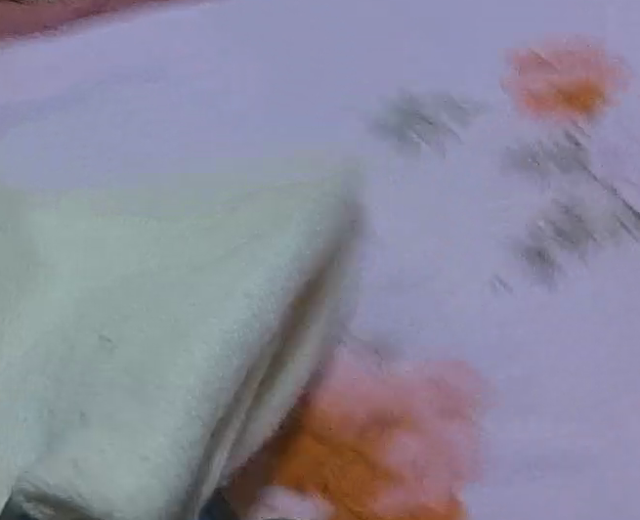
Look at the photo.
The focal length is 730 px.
Point to any sheet, then give the depth in m. -> (x=578, y=342), 0.18 m
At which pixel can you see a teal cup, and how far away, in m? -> I can't see the teal cup here.
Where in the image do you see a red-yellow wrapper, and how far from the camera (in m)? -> I can't see the red-yellow wrapper here.
